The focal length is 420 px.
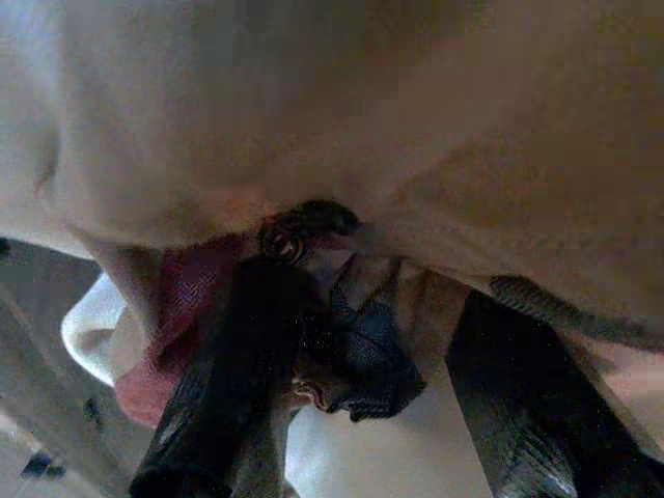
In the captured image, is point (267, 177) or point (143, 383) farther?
point (143, 383)

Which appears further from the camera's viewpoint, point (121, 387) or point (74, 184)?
point (121, 387)

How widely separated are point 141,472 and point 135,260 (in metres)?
0.035

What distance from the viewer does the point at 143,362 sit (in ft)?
0.280

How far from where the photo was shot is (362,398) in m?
0.080

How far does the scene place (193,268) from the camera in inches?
3.11

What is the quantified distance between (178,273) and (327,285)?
1.11 inches

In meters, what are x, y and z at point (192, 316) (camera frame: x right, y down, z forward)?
(-0.027, 0.014, 0.081)

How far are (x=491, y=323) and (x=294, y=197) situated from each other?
0.120 ft

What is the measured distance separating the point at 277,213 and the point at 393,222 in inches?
0.74

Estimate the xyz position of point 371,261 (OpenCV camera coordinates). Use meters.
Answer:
(0.007, 0.003, 0.075)

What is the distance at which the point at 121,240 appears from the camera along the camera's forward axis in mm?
70

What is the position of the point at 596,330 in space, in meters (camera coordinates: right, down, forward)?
(0.040, 0.013, 0.062)

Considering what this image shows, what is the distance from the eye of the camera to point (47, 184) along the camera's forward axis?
0.067 m

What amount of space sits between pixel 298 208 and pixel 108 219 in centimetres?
3.0

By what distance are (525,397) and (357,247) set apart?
0.034m

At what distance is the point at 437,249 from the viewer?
63mm

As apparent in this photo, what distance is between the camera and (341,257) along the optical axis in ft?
0.252

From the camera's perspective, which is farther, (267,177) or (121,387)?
(121,387)

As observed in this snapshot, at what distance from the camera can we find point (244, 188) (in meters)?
0.063

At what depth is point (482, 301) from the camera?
6.8 centimetres
